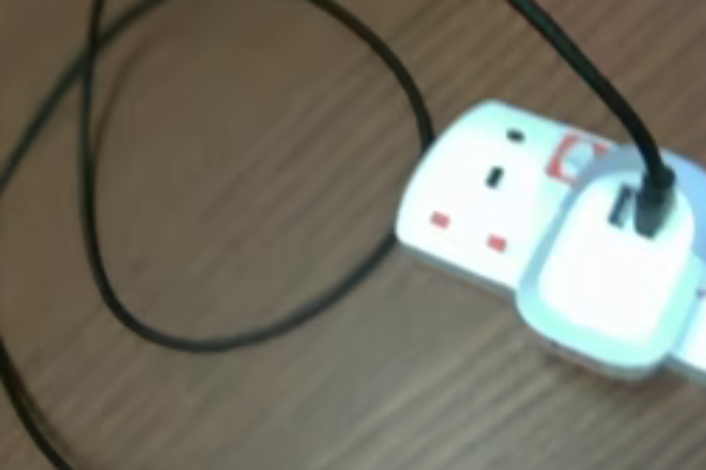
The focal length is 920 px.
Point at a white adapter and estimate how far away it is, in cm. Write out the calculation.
Position in the image: (608, 282)
Edge pixels: (555, 222), (698, 294)
Span in pixels = √((698 − 555)² + (294 − 222)²) = 160 px
Physical span ≈ 4.8 cm
Distance from the camera = focal length × physical span / span in pixels = 920 × 4.8 / 160 = 27.6 cm
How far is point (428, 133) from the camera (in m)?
0.372
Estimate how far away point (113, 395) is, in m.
0.388
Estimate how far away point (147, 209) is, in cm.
40.7
